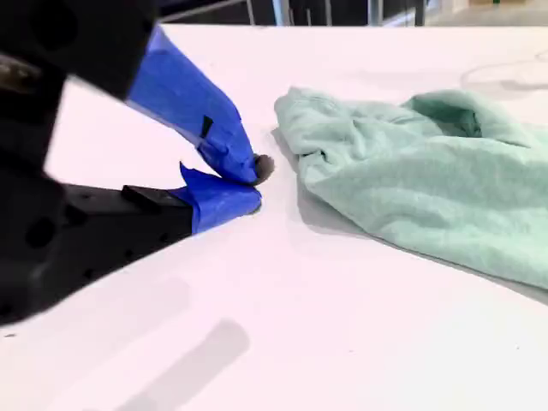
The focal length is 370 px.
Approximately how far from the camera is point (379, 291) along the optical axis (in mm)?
160

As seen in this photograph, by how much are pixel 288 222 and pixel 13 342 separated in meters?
0.140

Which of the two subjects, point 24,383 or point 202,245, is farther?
point 202,245

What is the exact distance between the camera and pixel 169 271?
190 millimetres

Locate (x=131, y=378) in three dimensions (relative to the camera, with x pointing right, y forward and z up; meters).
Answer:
(-0.058, 0.136, -0.072)

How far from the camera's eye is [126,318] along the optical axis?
0.543 ft

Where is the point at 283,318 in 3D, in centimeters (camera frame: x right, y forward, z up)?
(-0.4, 15.4, -5.5)

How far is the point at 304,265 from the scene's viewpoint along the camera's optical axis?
18.3cm

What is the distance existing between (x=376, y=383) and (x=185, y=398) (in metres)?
0.063

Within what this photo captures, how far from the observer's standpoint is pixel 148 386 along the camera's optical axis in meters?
0.131

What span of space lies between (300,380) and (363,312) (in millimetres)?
40

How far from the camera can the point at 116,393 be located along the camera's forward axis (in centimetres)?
13.2

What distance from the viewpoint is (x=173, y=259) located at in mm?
199

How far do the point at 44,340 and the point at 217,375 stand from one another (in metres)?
0.084

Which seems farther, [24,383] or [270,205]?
[270,205]

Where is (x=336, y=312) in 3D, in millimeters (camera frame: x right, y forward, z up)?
(18, 152, -52)

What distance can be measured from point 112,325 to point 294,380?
0.286ft

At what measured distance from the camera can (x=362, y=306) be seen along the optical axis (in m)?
0.153

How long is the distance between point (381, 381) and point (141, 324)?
0.334 feet

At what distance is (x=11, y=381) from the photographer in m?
0.143

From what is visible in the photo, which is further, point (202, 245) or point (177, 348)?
point (202, 245)
